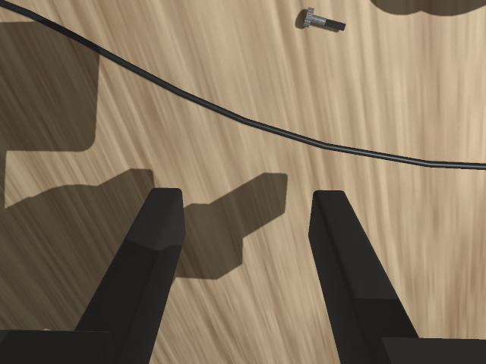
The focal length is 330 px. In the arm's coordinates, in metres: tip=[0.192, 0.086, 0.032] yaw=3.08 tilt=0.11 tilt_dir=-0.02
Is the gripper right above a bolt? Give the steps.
Bolt: pixel (321, 20)
Going straight down, the gripper lands at: (256, 169)
Gap right in the image ~ 0.025 m
Gap up in the image ~ 0.071 m
Image right, in the arm's axes = (cos(yaw), sin(yaw)) = (cos(3.08), sin(3.08)) = (-0.998, 0.062)
Image up, in the arm's axes = (-sin(yaw), cos(yaw)) = (-0.062, -0.998)
Move = gap right * image right + gap up * image up = 0.025 * (-0.998, 0.062) + 0.071 * (-0.062, -0.998) = (-0.029, -0.069) m
Target = tip + move = (0.192, 0.086) + (-0.029, -0.069) = (0.163, 0.017) m
Distance to move = sqrt((-0.029)**2 + (-0.069)**2) = 0.075 m
Lined up (within 0.02 m)? 0.075 >= 0.02, so no
